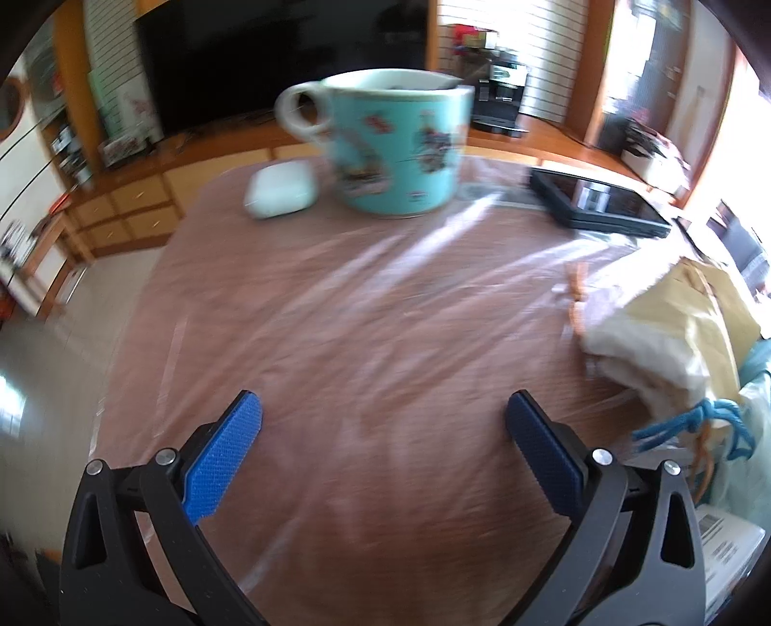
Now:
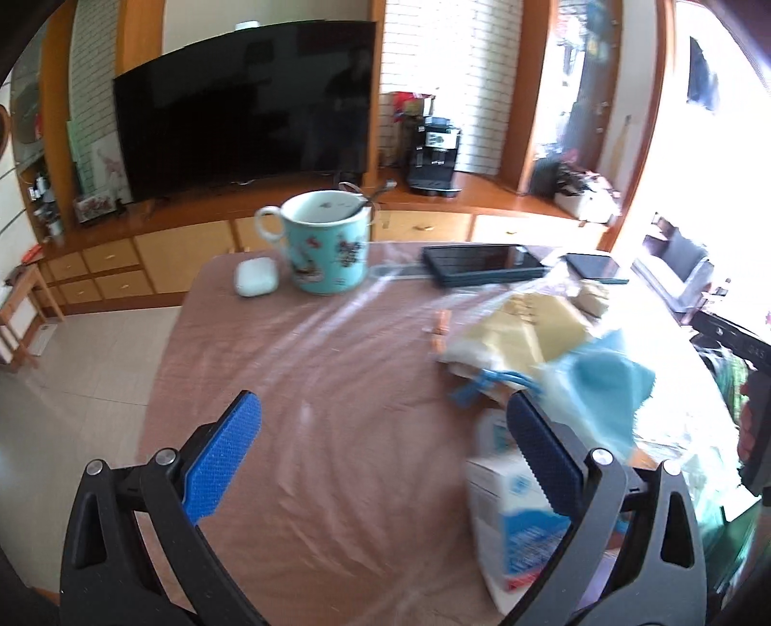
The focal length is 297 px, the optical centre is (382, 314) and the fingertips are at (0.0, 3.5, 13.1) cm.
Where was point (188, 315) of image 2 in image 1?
[174, 251]
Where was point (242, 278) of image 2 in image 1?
[258, 190]
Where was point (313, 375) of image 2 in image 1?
[374, 357]
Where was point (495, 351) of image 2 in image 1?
[698, 357]
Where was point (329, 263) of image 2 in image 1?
[403, 161]
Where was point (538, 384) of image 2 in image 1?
[746, 425]
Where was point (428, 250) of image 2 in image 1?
[536, 172]
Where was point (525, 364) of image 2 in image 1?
[726, 385]
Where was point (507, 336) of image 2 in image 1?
[705, 330]
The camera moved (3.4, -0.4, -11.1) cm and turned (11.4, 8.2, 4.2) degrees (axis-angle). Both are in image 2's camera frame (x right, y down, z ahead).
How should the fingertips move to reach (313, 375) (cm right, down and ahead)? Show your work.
Same point in image 1: (374, 357)
Lens distortion: small
With the camera's turn undone = (374, 357) rotated by (-11.4, -8.2, -4.2) degrees = (335, 423)
Parallax in y = 423 - 375 = 48 px
Pixels from centre = 423 - 314 = 109 px
Depth = (focal length * move down - pixels from centre * move ahead) / parallax = (297 * (-0.4) - 109 * (-11.1)) / 48 = (-118.8 - (-1209.9)) / 48 = 1091.1 / 48 = 22.7 cm
Right of the camera: about -5.4 cm
Down from the camera: about 4.8 cm
Offset = (right, down, depth) - fingertips = (-5.4, 4.8, 22.7) - (0.0, 3.5, 13.1) = (-5.4, 1.3, 9.6) cm
If I closed now, would that point be between the fingertips? no
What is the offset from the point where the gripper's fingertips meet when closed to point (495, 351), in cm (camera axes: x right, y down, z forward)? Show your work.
Same point in image 1: (698, 357)
Lens distortion: too large to triangulate
Depth by eye: about 19.2 cm
Right of the camera: about 7.7 cm
Down from the camera: about 2.5 cm
Offset = (right, down, depth) - fingertips = (7.7, 2.5, 19.2) - (0.0, 3.5, 13.1) = (7.7, -1.0, 6.1) cm
If I closed now, would that point be between the fingertips? no
